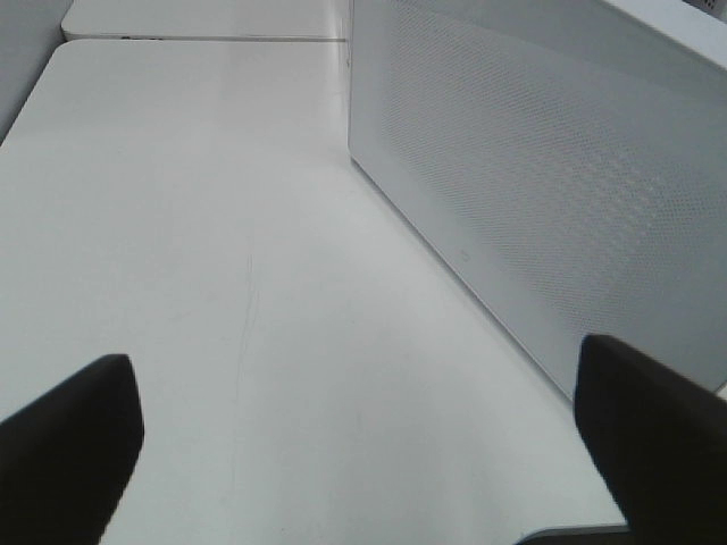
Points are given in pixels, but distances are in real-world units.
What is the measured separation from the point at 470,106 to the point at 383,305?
0.170 meters

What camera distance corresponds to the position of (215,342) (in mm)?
422

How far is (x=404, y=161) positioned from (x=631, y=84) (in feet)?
0.735

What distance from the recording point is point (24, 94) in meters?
0.615

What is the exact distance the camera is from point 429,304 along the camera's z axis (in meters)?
0.450

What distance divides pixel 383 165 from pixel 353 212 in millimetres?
52

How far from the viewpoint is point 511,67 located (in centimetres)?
32.2

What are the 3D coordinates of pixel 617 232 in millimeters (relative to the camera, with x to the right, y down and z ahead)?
(136, -8, 301)

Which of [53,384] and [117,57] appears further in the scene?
[117,57]

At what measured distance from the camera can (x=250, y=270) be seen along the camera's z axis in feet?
1.534

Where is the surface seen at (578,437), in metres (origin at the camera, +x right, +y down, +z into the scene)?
(0.147, 0.128, 0.382)

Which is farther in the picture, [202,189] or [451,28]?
[202,189]

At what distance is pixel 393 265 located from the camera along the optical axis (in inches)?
18.75

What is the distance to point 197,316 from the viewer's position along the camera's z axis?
1.433ft

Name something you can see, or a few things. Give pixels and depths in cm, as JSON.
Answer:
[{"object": "door", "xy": [544, 193], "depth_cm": 33.8}]

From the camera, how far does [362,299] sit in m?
0.452

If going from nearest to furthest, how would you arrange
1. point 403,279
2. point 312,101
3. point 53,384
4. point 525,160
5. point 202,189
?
point 525,160
point 53,384
point 403,279
point 202,189
point 312,101

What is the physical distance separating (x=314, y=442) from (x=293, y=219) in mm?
206
